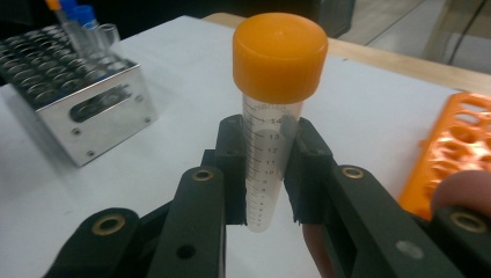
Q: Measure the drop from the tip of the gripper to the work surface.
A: 10.8 centimetres.
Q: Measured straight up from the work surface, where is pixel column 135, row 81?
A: 5.7 centimetres.
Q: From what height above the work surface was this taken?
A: 19.1 centimetres.
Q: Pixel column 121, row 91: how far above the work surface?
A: 5.3 centimetres.
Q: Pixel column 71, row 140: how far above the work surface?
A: 3.3 centimetres.
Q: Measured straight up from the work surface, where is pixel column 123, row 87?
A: 5.6 centimetres.
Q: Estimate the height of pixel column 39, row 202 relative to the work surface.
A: 0.0 centimetres.
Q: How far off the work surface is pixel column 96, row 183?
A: 0.0 centimetres.
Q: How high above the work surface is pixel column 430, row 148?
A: 4.9 centimetres.
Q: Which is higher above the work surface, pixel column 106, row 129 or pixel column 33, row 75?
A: Pixel column 33, row 75.
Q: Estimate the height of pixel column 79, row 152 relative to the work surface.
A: 1.7 centimetres.
